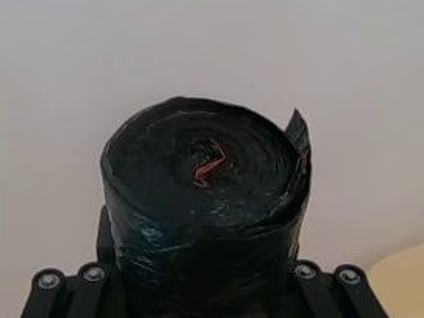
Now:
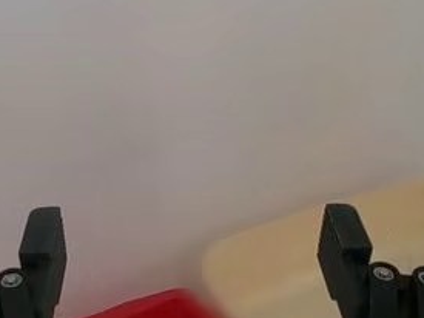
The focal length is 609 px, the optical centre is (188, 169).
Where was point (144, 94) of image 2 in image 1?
[387, 55]
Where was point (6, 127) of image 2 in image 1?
[257, 93]
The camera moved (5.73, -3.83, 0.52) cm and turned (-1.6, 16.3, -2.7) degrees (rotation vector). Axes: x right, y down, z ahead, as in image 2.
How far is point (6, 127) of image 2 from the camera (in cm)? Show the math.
Same point in image 1: (257, 93)
Lens distortion: small
Corrected for the turn = (257, 93) rotated by (1.6, -16.3, 2.7) degrees = (86, 74)
Parallax in x = 86 - 6 = 80 px
Pixels from centre = 86 - 188 = -102 px
Depth = (focal length * move right - pixels from centre * move ahead) / parallax = (609 * 5.73 - (-102) * 0.52) / 80 = (3489.57 - (-53.04)) / 80 = 3542.61 / 80 = 44.3 cm
